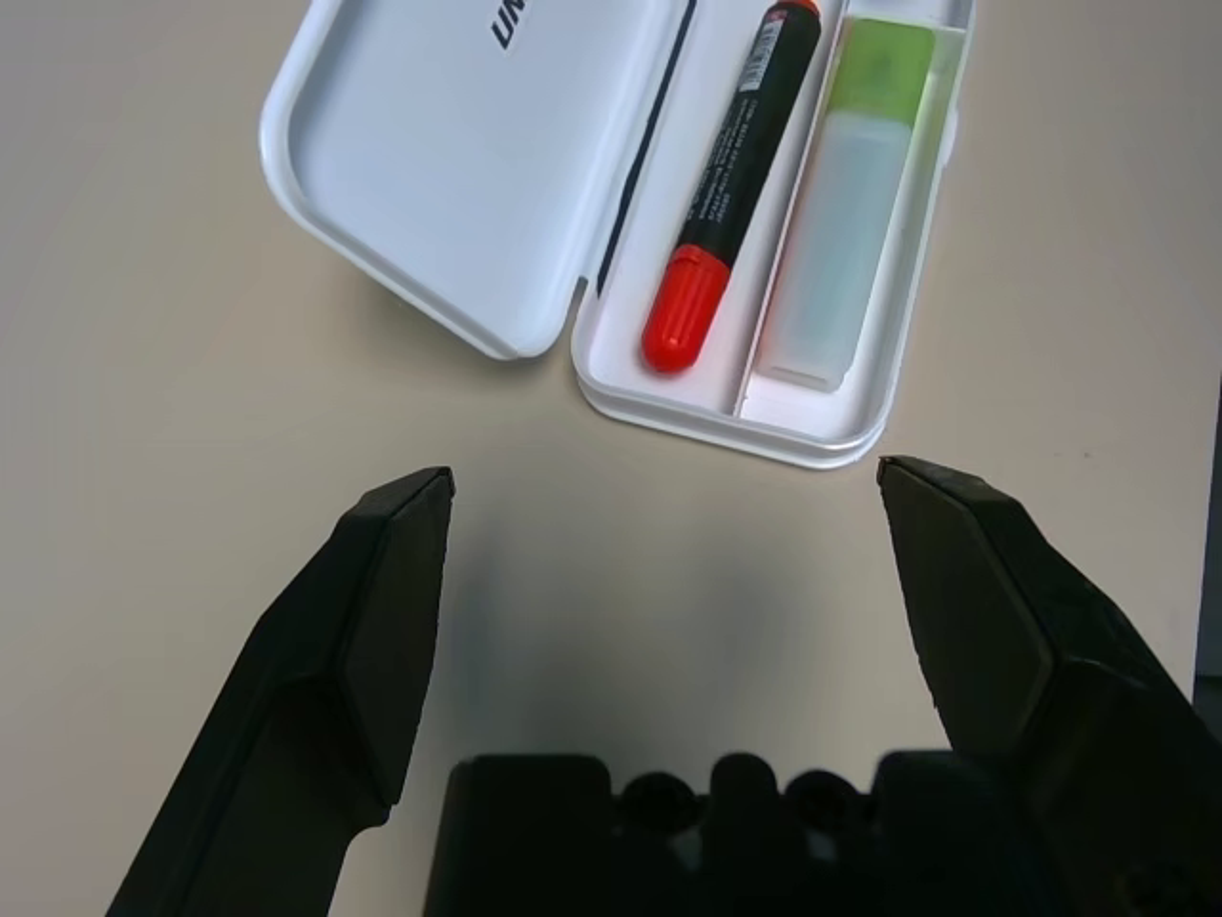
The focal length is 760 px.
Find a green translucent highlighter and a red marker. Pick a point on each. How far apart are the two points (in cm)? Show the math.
Green translucent highlighter: pixel (850, 182), depth ≈ 21.1 cm
Red marker: pixel (753, 128), depth ≈ 21.6 cm
Difference in the image plane ≈ 3.1 cm
Depth difference = 21.6 - 21.1 = 0.5 cm
Total distance = √(difference in the image plane² + depth difference²) = √(3.1² + 0.5²) = 3.1 cm
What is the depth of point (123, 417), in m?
0.217
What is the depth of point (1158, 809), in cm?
6.6
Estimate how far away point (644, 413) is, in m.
0.205
